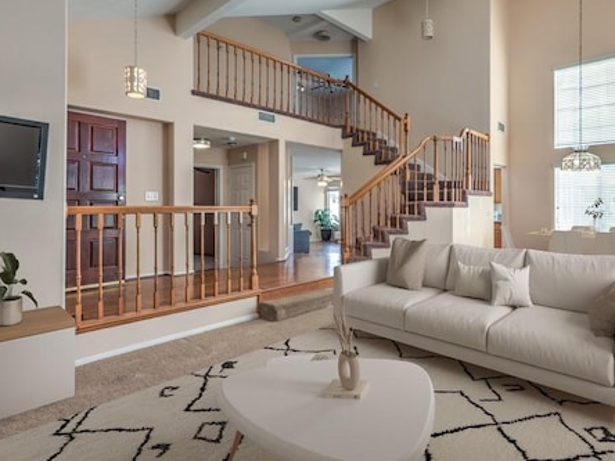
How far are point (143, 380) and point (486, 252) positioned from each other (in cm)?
295

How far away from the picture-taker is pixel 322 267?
657 centimetres

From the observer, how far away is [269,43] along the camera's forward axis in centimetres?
889

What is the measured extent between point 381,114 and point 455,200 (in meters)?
2.87

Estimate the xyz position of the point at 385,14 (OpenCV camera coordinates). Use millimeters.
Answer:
(1606, -4383, 8150)

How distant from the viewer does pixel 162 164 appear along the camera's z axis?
5.90m

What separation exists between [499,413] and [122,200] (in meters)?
5.04

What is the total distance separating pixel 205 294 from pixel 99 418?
1.96 metres

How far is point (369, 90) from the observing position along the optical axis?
848 centimetres

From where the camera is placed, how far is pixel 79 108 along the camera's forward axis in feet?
16.3

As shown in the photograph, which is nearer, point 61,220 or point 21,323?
point 21,323

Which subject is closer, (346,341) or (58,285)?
(346,341)

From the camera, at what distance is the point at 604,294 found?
242cm

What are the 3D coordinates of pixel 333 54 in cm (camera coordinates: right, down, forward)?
(60, -395, 908)

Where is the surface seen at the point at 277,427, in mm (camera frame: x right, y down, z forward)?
(-112, 762, 1545)

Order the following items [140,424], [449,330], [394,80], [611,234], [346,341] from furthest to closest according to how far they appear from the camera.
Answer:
[394,80]
[611,234]
[449,330]
[140,424]
[346,341]

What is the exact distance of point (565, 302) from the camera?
285 centimetres

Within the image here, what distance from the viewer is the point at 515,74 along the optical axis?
282 inches

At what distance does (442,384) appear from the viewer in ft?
8.88

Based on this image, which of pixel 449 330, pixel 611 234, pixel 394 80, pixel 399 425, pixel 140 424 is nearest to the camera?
pixel 399 425

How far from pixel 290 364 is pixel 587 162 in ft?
17.3

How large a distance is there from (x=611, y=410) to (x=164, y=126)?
583cm

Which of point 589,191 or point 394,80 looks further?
point 394,80
